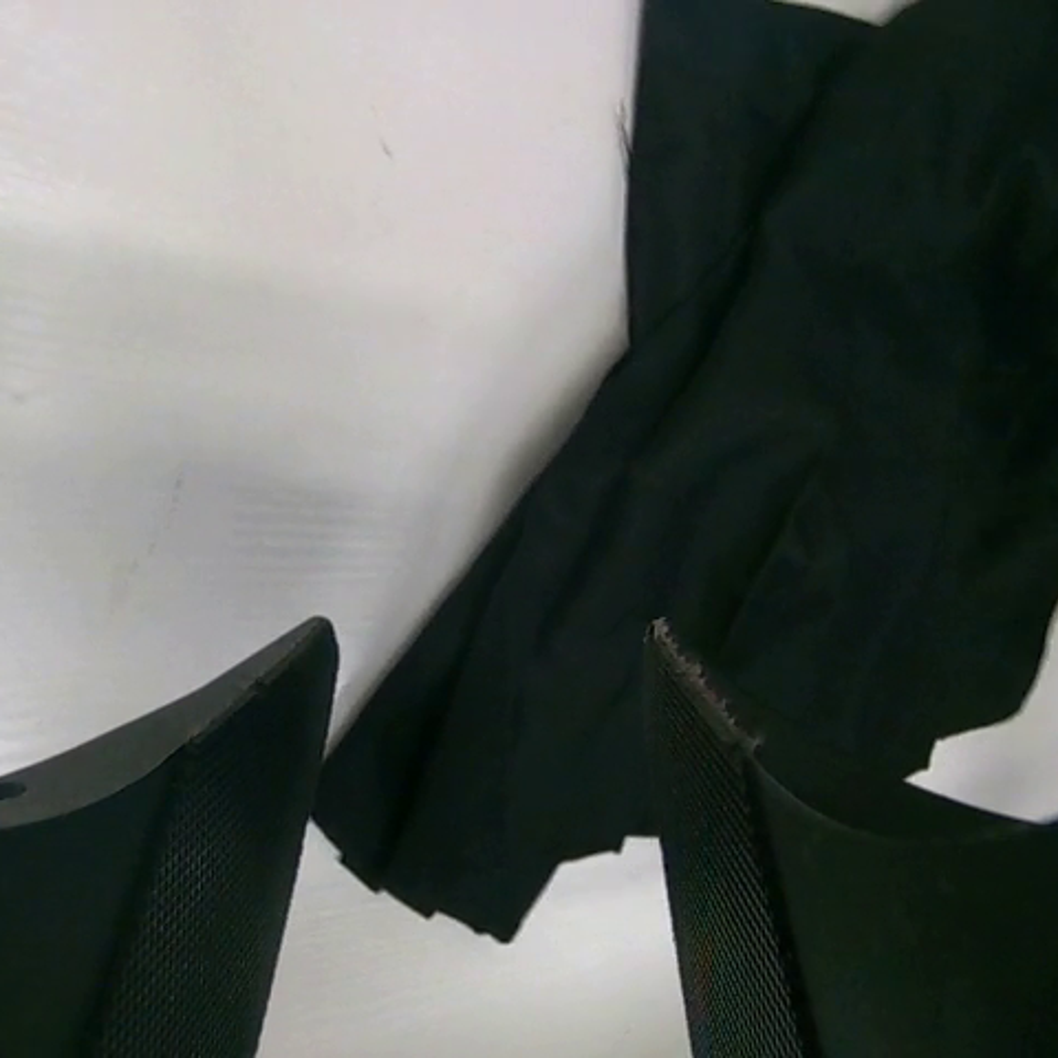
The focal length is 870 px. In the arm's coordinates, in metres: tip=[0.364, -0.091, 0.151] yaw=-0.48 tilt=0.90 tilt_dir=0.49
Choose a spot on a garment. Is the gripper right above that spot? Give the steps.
Garment: at (926, 241)
Spot straight below the gripper: (234, 524)
Error right in the image: about 0.306 m
Error up in the image: about 0.107 m
Image right, in the arm's axes = (cos(yaw), sin(yaw)) = (cos(-0.48), sin(-0.48)) = (0.887, -0.462)
Image up, in the arm's axes = (-sin(yaw), cos(yaw)) = (0.462, 0.887)
Move = error right * image right + error up * image up = 0.306 * (0.887, -0.462) + 0.107 * (0.462, 0.887) = (0.321, -0.046) m
Goal = tip + move = (0.364, -0.091) + (0.321, -0.046) = (0.685, -0.137) m
Length of the move = sqrt(0.321^2 + (-0.046)^2) = 0.324 m
Lined up (within 0.02 m)? 0.324 >= 0.02, so no
